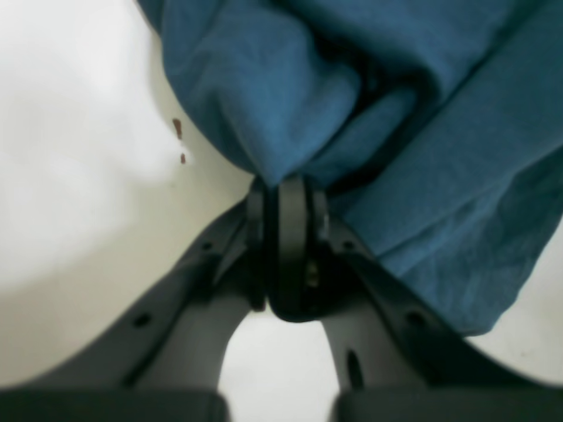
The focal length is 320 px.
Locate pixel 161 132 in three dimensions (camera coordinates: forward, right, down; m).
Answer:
(0.164, -0.062, -0.040)

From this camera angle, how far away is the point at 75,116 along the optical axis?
16.9cm

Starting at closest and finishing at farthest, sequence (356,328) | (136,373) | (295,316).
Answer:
1. (136,373)
2. (356,328)
3. (295,316)

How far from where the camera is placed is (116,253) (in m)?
0.171

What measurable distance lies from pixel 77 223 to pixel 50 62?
8.7 cm

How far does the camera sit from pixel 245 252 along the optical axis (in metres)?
0.089

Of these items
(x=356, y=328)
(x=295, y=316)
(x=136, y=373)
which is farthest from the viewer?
(x=295, y=316)

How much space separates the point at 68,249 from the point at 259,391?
129 millimetres

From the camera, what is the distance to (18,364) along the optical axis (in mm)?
179

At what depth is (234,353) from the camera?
0.167 metres

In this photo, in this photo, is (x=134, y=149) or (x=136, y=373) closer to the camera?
(x=136, y=373)

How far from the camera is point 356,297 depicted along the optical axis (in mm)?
73

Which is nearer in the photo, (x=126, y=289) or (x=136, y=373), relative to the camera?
(x=136, y=373)

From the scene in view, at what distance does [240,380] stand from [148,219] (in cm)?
9.8

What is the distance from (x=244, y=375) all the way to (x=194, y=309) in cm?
11.9

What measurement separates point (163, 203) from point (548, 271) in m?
0.202

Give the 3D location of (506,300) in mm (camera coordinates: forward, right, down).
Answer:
(156, 111, 44)

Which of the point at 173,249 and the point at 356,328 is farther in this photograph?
the point at 173,249

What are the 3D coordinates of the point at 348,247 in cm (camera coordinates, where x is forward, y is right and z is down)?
(8.8, 1.8, 1.0)

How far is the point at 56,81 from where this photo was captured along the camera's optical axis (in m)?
0.169

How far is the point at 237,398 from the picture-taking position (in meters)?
0.168

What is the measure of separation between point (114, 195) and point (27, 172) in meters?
0.051

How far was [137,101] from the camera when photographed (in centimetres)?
16.5
